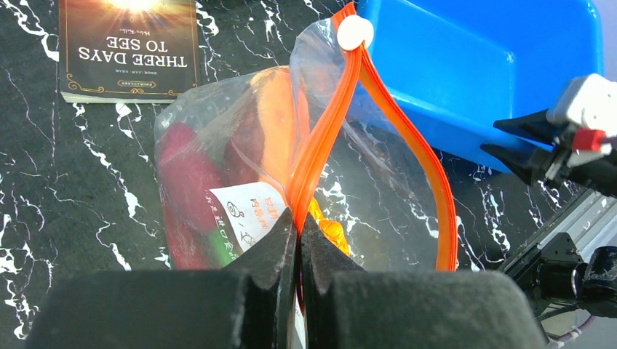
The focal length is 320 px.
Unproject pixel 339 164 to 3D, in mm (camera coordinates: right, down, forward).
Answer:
(51, -18, 436)

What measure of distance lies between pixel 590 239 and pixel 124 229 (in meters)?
0.769

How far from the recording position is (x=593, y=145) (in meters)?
0.248

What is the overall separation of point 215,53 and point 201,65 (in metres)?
0.026

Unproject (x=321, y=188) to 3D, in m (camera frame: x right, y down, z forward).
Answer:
(0.026, 0.015, 0.422)

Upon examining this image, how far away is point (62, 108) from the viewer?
1.109 ft

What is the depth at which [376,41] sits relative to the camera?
1.623 ft

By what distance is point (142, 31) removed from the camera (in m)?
0.372

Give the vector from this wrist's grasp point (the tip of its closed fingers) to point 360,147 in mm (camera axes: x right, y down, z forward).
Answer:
(85, -62, 304)

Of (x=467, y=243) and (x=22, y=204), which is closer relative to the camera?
(x=22, y=204)

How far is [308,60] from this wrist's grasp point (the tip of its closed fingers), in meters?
0.088

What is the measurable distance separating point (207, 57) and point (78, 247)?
265mm

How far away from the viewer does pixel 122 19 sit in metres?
0.365

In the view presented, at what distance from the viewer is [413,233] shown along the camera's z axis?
1.492 ft

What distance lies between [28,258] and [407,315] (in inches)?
15.63

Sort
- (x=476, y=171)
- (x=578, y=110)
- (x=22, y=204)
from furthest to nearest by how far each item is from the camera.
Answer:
(x=476, y=171) > (x=22, y=204) > (x=578, y=110)

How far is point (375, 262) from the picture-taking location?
42.7cm

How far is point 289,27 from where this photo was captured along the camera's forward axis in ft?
1.477

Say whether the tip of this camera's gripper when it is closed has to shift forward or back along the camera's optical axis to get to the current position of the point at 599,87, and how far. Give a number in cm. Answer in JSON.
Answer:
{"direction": "forward", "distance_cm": 9.8}

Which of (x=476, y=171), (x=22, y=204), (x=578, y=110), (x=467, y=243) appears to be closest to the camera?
(x=578, y=110)

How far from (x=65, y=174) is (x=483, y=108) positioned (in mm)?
618

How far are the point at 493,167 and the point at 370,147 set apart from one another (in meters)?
0.201

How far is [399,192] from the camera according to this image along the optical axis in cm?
46.0

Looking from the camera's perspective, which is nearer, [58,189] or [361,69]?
[361,69]

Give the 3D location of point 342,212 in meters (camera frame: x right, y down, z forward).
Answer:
(0.053, 0.047, 0.424)

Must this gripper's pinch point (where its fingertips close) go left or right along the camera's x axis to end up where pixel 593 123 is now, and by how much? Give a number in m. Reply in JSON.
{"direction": "right", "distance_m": 0.233}

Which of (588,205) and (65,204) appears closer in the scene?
(65,204)
